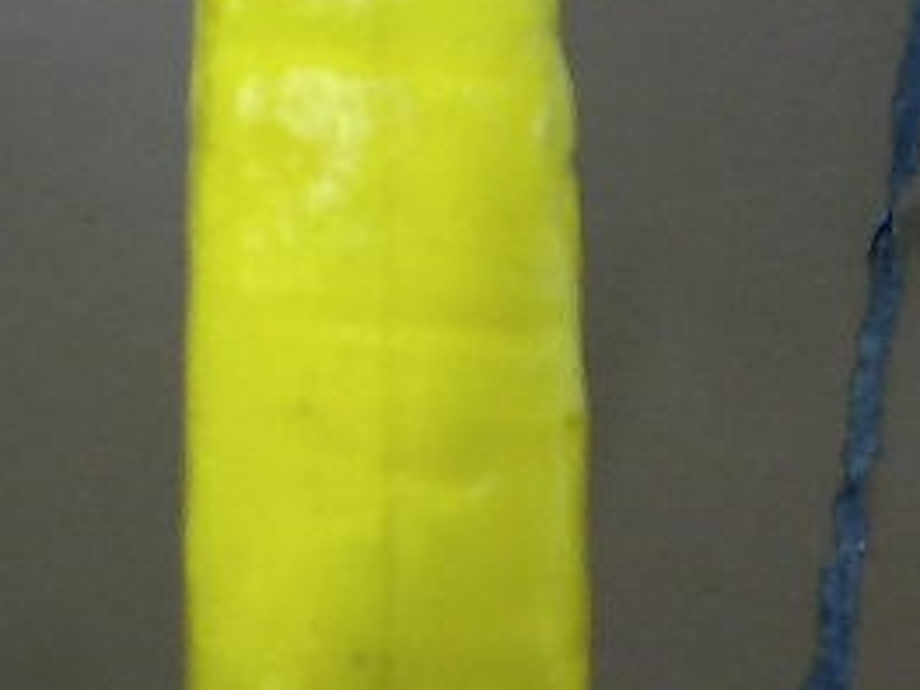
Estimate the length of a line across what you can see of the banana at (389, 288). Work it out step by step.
Physical size ≈ 3.2 cm
Opposite edges: (190, 288), (578, 288)
Size in the image = 578 - 190 = 388 px
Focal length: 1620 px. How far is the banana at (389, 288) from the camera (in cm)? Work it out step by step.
Distance = focal length * physical size / size in the image = 1620 * 3.2 / 388 = 13.4 cm
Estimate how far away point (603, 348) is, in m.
0.40
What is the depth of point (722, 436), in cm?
38.1
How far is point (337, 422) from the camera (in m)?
0.12
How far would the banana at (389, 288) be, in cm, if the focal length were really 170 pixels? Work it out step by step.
Distance = focal length * physical size / size in the image = 170 * 3.2 / 388 = 1.4 cm
